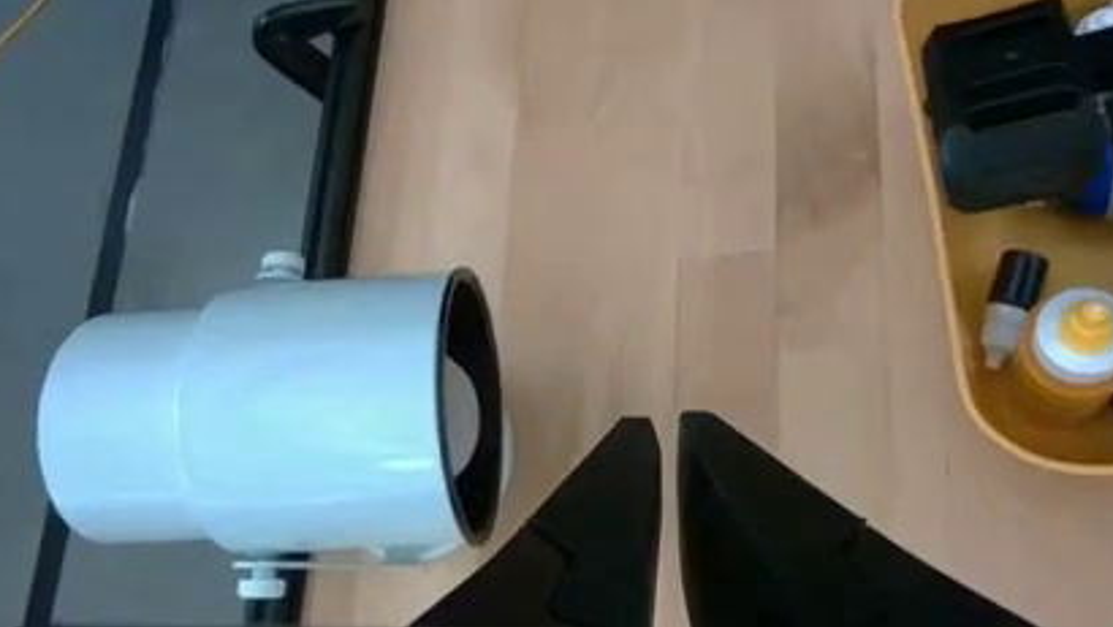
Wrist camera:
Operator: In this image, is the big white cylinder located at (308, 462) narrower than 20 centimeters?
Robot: Yes.
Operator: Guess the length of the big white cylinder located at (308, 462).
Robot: 17.0 centimeters.
